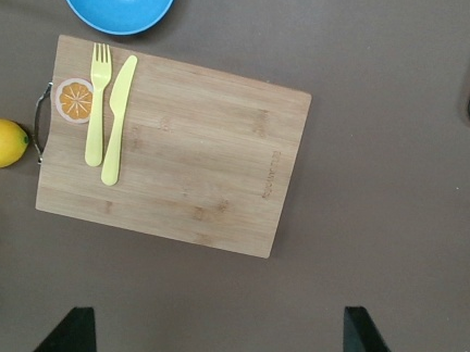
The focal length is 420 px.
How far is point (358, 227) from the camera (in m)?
0.605
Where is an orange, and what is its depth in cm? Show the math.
Position in the image: (73, 92)
Endpoints: (70, 121), (75, 79)
Apparent size = √((75 - 70)² + (121 - 79)²) = 42 px
True size ≈ 5.5 cm
Depth = focal length · true size / apparent size = 420 · 5.5 / 42 = 55.0 cm
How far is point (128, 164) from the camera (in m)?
0.565
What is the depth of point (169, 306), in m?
0.620
